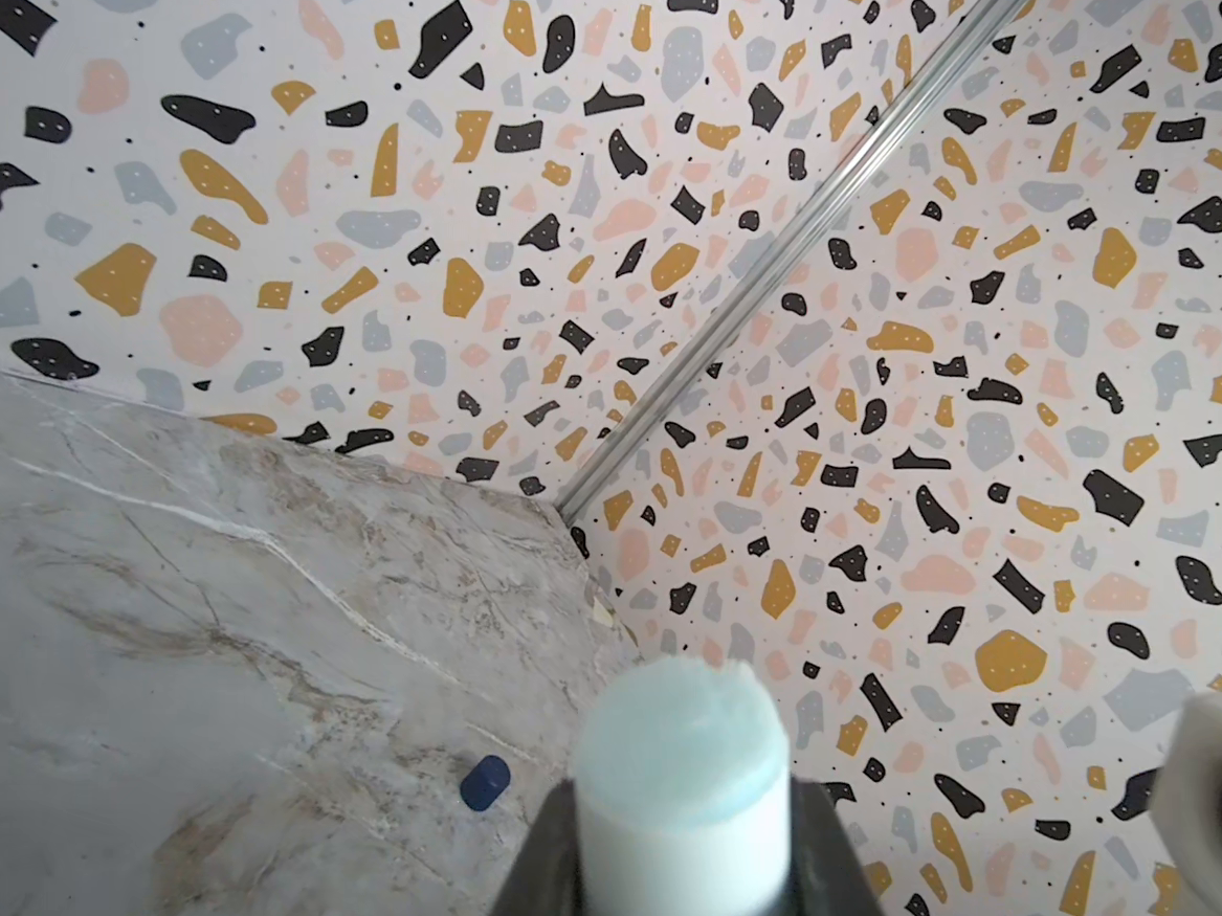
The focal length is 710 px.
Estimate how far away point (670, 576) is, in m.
0.899
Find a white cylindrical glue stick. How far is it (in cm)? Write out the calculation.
Pixel: (681, 758)
Edges: (577, 835), (790, 827)
Apparent span = sqrt((790 - 577)^2 + (835 - 827)^2) = 213 px
Actual span ≈ 2.1 cm
Depth = focal length * actual span / apparent span = 710 * 2.1 / 213 = 7.0 cm
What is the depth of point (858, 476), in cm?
82.1
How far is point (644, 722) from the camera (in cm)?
7.4
